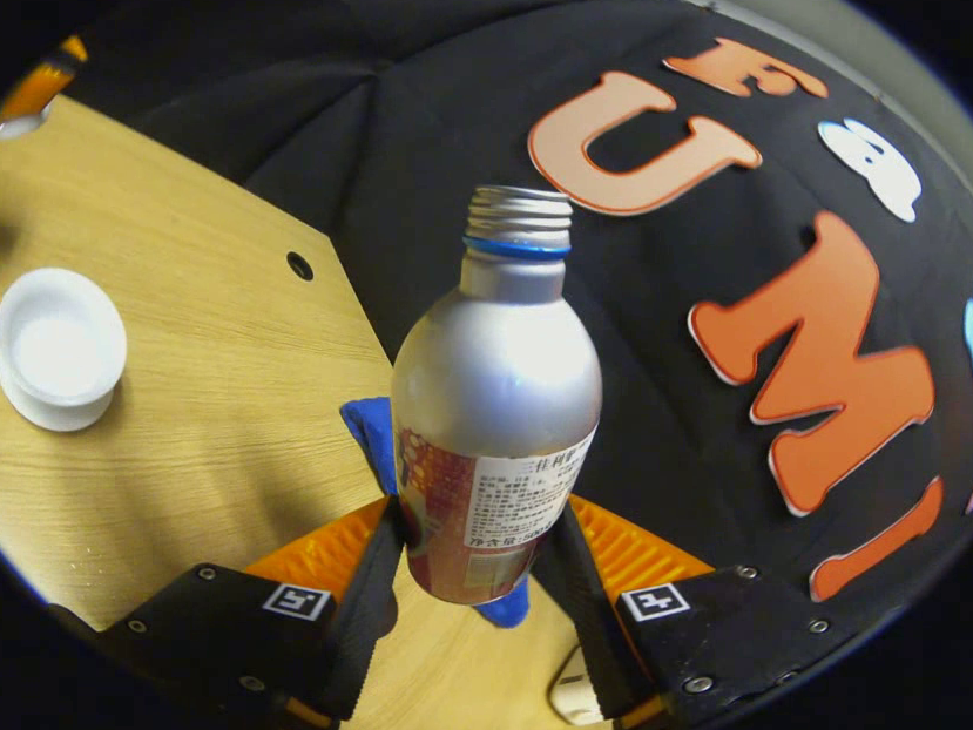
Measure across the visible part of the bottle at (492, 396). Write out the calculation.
Real size ≈ 5.4 cm
Edges: (391, 396), (602, 396)
Size in the image = 602 − 391 = 211 px
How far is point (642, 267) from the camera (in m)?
0.383
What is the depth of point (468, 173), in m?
0.445
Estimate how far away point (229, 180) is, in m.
0.485
